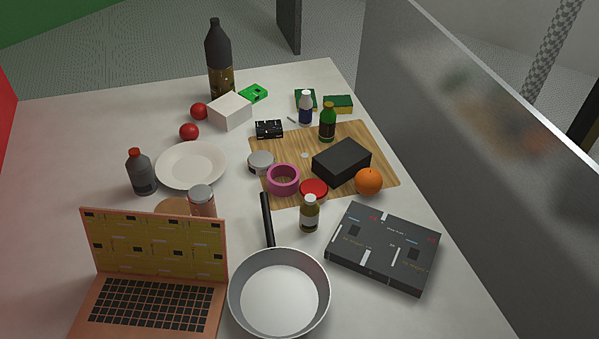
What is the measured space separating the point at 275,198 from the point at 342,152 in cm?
24.7

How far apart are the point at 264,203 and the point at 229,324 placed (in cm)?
32.1

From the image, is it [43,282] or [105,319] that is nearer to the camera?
[105,319]

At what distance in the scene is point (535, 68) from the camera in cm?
239.6

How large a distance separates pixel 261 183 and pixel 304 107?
0.31m

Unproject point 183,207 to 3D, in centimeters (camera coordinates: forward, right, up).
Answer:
(124.1, -32.7, -10.6)

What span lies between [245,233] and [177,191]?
0.26 metres

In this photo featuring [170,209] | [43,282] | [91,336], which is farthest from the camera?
[170,209]

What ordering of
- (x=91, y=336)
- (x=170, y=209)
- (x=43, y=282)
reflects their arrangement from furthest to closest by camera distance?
(x=170, y=209) > (x=43, y=282) > (x=91, y=336)

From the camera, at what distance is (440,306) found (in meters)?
1.05

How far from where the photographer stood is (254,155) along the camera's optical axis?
53.34 inches

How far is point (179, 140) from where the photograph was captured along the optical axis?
4.755ft

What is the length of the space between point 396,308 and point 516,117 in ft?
1.78

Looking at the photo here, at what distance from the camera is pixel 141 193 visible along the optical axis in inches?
49.60

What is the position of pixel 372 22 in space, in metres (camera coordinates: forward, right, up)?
(1.710, 0.284, 0.571)

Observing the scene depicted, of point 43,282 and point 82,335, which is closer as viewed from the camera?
point 82,335

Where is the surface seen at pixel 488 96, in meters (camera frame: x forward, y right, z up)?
(1.148, 0.492, 0.190)

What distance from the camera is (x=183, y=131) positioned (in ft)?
4.60

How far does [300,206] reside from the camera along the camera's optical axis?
1.15 m

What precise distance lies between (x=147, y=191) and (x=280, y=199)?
0.38 m

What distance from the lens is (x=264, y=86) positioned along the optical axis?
1.68 meters

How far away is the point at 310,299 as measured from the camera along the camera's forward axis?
1048 millimetres
